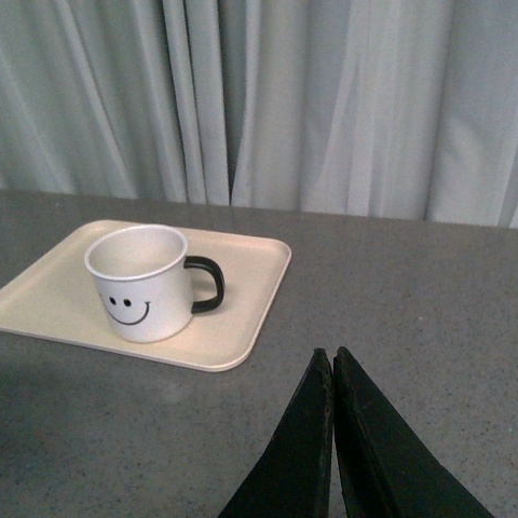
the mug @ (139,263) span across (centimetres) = 10.2
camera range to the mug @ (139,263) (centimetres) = 46.5
